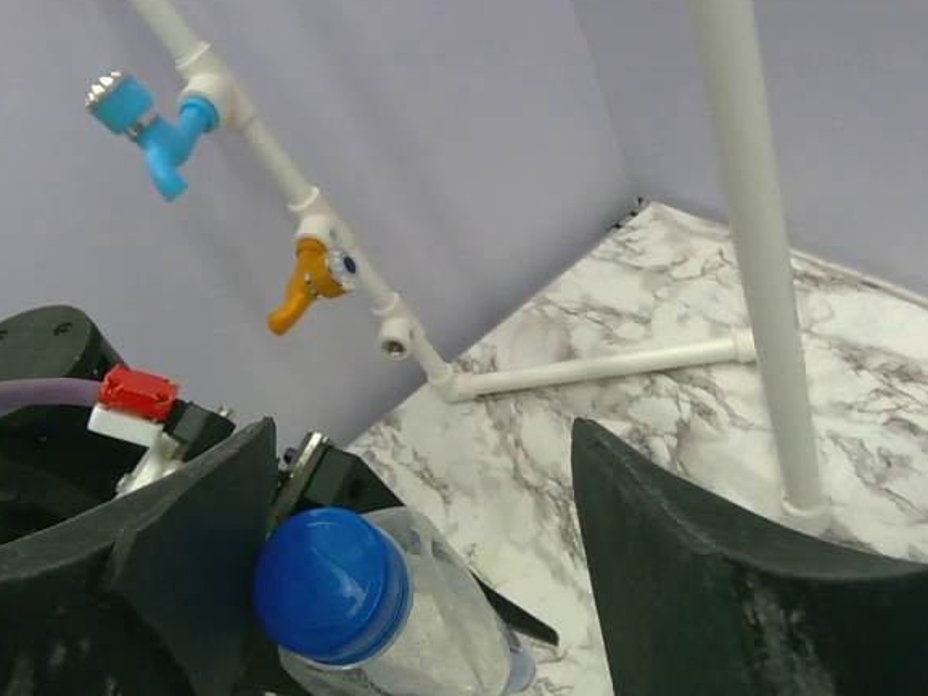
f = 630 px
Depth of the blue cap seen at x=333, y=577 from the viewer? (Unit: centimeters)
12.6 cm
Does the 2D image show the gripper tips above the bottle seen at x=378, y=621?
yes
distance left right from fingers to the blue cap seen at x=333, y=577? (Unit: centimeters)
1.8 cm left
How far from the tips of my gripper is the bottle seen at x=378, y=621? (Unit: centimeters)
4.2 cm
